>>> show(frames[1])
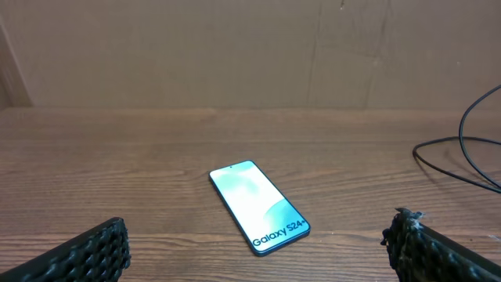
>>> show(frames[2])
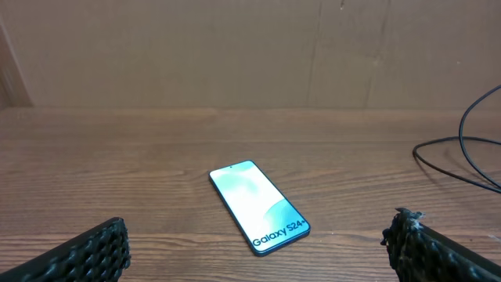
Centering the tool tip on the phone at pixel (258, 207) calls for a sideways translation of 1.0 cm right.
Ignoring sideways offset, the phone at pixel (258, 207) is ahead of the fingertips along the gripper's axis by 18.4 cm.
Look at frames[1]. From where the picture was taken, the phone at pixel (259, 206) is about 32.7 cm away.
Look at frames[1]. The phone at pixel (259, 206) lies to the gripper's right.
